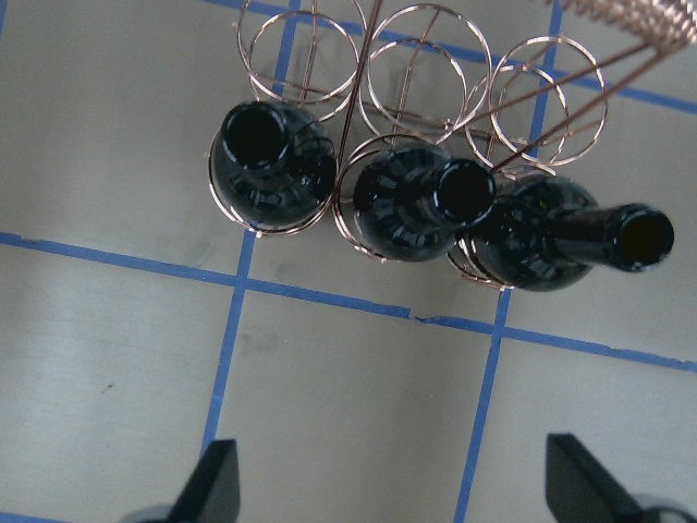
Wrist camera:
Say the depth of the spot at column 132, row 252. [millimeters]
I'd say 435 millimeters.
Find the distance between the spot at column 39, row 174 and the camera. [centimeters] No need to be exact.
It's roughly 43 centimeters from the lens.
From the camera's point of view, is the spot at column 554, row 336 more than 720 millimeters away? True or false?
False
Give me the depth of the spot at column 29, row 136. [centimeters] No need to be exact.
Maybe 43 centimeters.
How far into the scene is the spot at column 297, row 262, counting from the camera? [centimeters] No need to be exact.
45 centimeters from the camera.
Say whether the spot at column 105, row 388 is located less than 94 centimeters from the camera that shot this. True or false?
True
